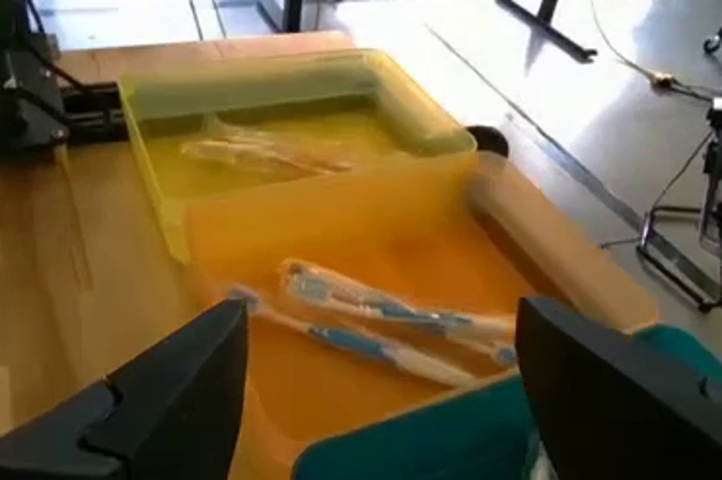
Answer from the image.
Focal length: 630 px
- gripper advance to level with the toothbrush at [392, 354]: 24.6 cm
